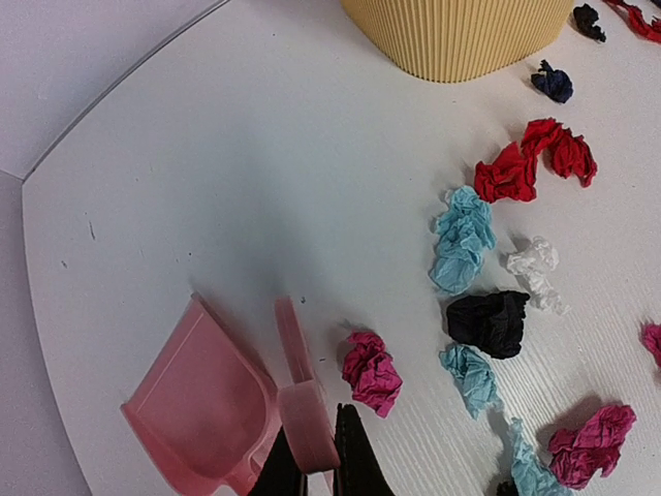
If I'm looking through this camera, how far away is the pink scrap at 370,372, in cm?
22.0 centimeters

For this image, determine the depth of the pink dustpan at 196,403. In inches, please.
10.2 inches

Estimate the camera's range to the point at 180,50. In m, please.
0.367 meters

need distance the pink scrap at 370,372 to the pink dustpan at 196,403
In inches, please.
5.9 inches

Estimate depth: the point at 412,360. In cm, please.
22.9 centimeters

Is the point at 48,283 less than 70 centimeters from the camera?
yes

